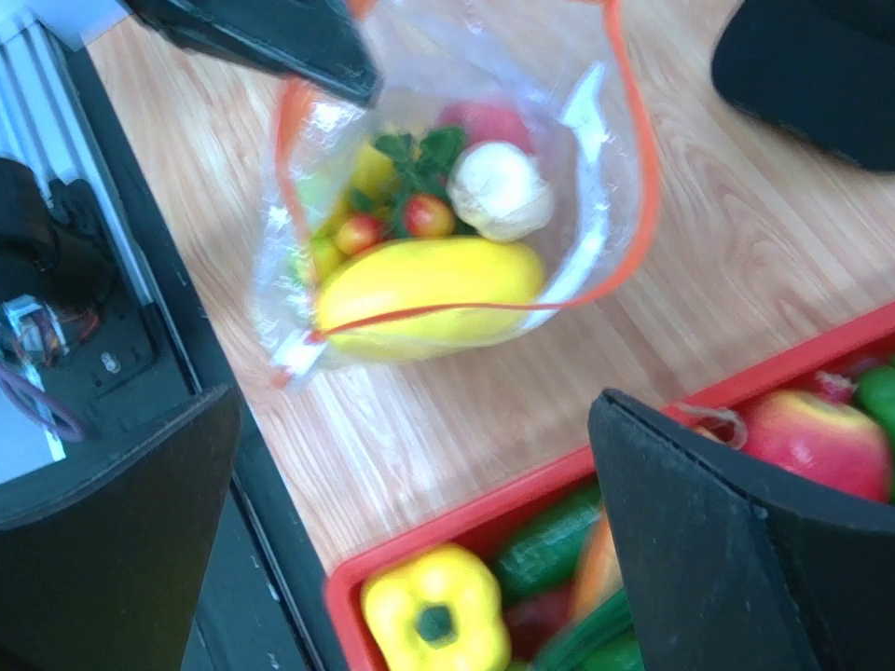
| L/R offset from the jaws to the food at 431,599 | Right 1 cm |
| remaining stroke from fingertips to the food at 431,599 | 1 cm |
